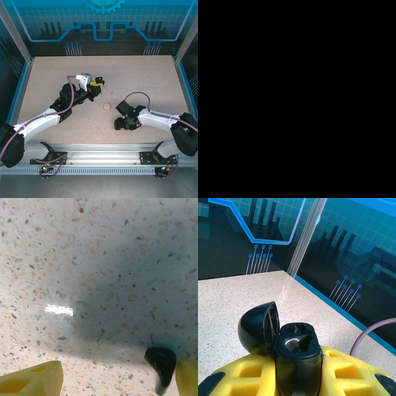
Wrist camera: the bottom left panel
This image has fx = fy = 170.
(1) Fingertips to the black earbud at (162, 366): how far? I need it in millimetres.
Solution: 23 mm
